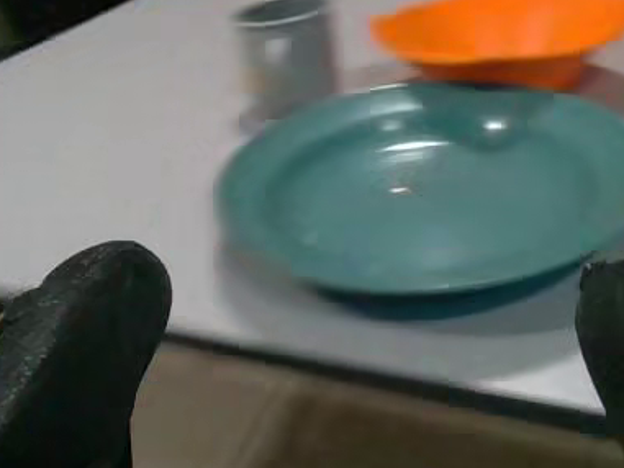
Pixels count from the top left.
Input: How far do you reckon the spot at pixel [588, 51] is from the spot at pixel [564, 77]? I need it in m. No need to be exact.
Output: About 0.03 meters, straight-line.
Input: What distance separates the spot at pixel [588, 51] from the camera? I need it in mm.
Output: I'd estimate 425 millimeters.
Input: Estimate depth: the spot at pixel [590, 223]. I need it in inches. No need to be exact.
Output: Looks like 12 inches.
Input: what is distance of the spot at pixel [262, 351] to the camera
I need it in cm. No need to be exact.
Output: Its depth is about 32 centimeters.
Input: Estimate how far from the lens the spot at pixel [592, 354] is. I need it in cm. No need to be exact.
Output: 10 centimeters.
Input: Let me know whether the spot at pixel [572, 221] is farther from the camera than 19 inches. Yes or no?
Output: No
